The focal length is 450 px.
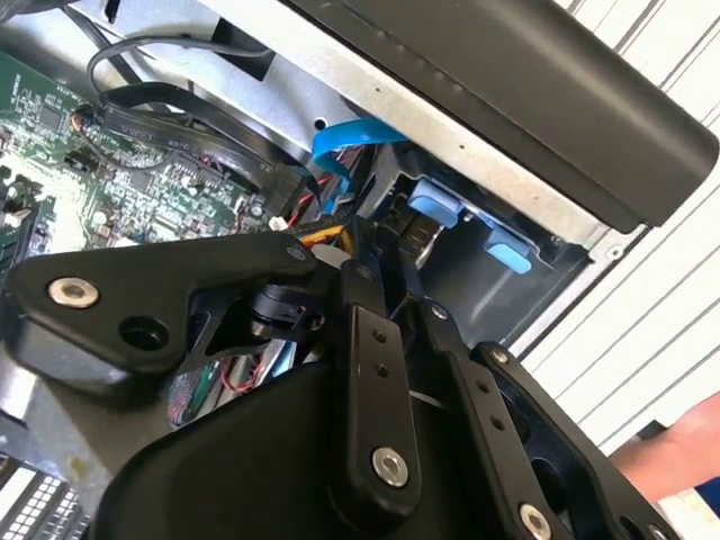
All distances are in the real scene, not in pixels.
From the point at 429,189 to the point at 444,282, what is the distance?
0.094 m

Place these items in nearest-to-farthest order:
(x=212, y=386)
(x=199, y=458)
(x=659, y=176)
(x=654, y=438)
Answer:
(x=199, y=458) < (x=659, y=176) < (x=212, y=386) < (x=654, y=438)

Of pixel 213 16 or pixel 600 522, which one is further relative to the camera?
pixel 213 16

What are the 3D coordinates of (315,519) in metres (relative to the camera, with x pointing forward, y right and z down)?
(0.062, -0.006, 0.035)

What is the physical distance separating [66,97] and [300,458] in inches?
11.24

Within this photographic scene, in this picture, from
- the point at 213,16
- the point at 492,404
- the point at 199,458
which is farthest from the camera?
the point at 213,16

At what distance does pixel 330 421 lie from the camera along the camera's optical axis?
7.8 centimetres

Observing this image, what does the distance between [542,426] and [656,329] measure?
316 millimetres

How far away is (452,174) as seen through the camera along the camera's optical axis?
14.7 cm

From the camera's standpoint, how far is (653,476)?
0.532 metres

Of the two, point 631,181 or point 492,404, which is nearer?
point 492,404

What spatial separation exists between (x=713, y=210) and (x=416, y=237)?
0.880 feet

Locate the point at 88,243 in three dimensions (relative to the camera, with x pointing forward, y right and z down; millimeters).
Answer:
(303, -185, -17)

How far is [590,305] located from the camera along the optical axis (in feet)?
1.110

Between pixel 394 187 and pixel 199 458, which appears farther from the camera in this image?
pixel 394 187

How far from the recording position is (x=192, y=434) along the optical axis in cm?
6.4

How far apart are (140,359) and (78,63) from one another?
276 mm

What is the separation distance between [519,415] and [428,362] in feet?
0.082

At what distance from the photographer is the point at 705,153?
0.414 feet

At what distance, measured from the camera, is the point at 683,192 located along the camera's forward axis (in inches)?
5.02

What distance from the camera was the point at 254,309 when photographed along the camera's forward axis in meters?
0.107

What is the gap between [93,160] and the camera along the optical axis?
27.7 cm

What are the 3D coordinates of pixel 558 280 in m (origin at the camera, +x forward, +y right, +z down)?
(0.154, 0.069, 0.004)
